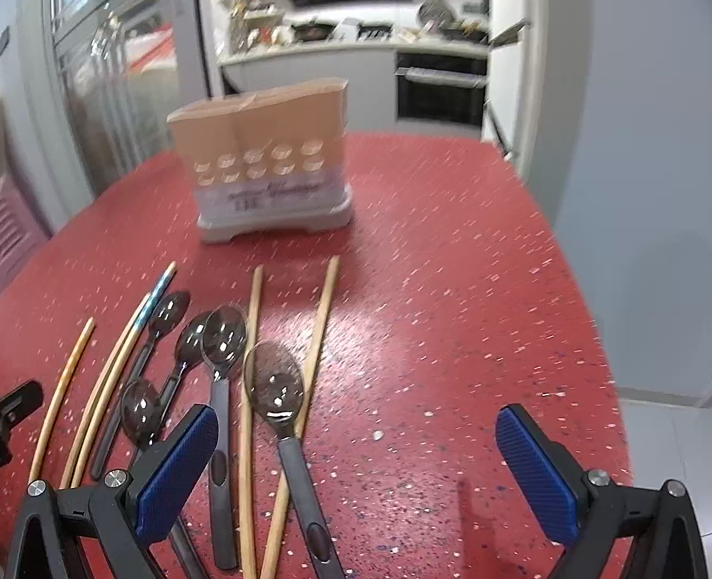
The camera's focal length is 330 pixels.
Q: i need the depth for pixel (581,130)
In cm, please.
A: about 34.8 centimetres
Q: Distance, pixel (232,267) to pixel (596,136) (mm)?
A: about 497 millimetres
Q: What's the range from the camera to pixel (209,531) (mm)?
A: about 112 millimetres
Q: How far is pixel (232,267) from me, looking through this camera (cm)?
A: about 25.9 centimetres
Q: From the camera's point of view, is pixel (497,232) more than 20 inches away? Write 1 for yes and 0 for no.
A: 0
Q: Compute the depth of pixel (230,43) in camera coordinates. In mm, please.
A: about 1771 millimetres
